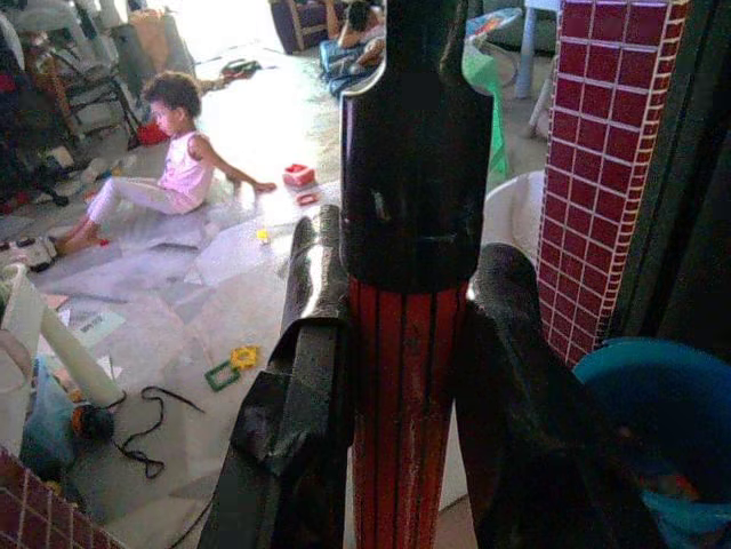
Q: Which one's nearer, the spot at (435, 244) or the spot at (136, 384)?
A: spot at (435, 244)
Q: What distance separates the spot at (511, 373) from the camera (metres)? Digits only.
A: 0.068
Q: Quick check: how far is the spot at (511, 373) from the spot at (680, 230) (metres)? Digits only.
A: 0.828
